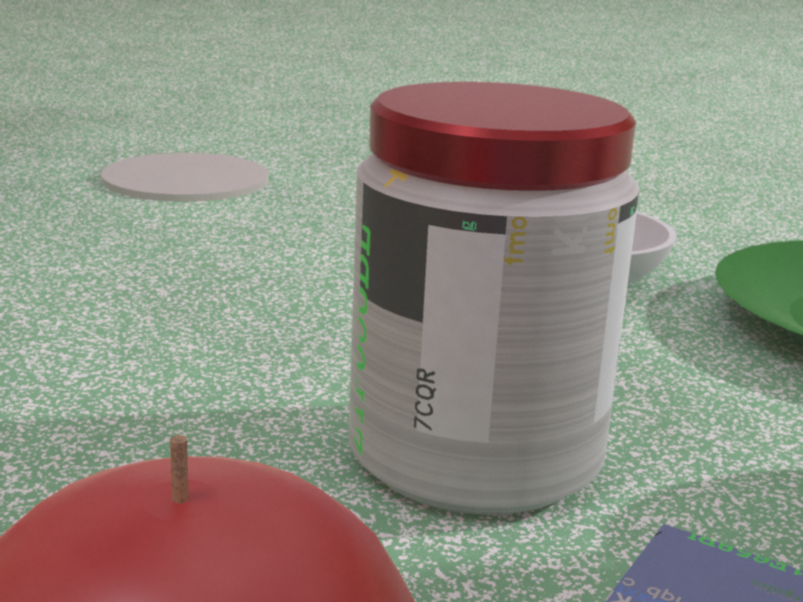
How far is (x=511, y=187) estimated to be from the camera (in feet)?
0.872

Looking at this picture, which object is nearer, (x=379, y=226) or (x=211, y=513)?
(x=211, y=513)

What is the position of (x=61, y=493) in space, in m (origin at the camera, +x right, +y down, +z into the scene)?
(-0.054, 0.031, 0.175)

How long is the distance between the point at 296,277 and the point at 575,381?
0.687ft

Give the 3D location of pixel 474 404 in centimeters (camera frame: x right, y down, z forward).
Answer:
(1.9, 2.7, 28.3)

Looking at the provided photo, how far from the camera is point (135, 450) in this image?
0.326m

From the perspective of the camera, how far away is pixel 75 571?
0.498ft

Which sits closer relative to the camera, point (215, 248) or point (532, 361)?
point (532, 361)

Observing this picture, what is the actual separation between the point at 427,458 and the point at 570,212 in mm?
77

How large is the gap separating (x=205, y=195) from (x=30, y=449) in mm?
271

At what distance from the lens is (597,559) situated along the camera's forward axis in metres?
0.284

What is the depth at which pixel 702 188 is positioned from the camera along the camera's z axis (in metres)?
0.649

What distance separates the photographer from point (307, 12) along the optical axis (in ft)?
4.613

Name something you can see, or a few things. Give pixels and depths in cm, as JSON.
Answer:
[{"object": "coaster", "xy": [184, 177], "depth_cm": 60.3}]

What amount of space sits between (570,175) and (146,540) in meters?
0.151

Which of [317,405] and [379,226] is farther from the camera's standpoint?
[317,405]

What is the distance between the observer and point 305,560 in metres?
0.159

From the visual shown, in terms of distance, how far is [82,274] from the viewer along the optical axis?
18.26 inches
